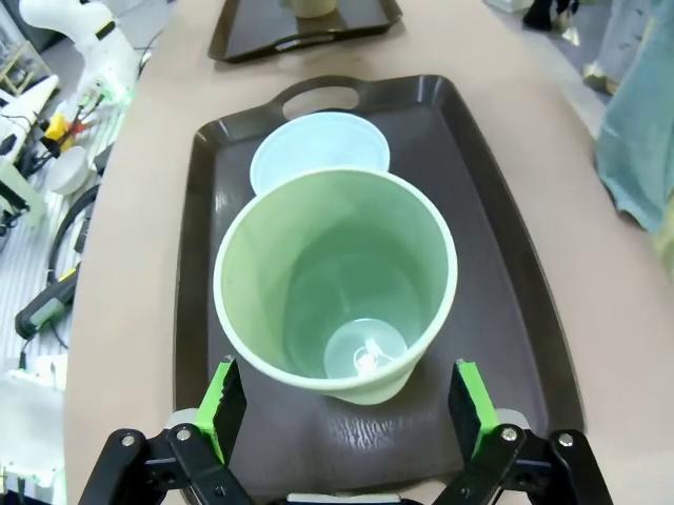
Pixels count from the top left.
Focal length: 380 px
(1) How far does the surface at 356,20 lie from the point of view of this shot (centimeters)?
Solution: I'd say 49.2 centimeters.
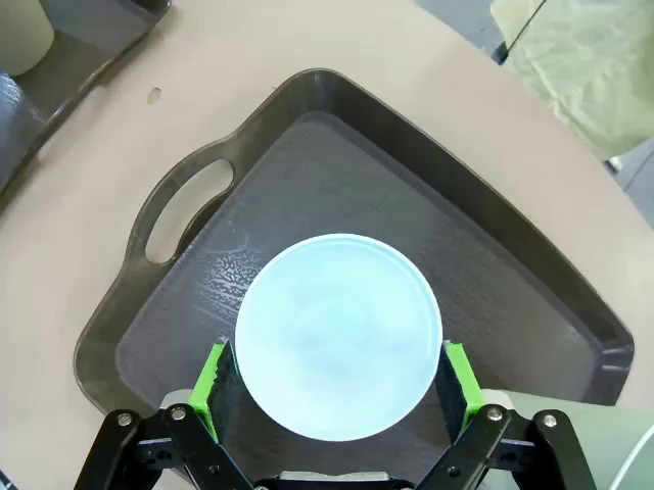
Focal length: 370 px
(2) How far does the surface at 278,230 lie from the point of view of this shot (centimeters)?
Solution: I'd say 25.0 centimeters.
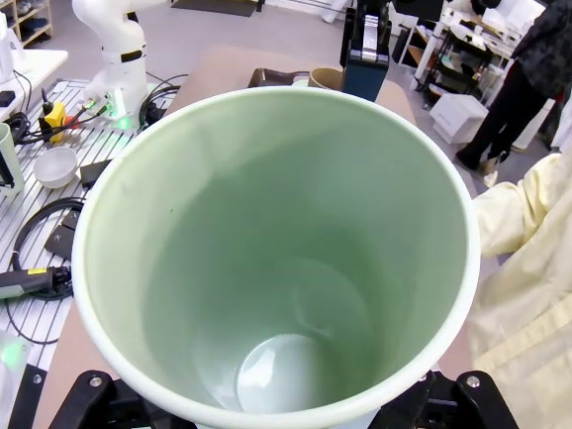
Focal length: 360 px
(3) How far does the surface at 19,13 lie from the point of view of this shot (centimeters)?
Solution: I'd say 207.3 centimeters.
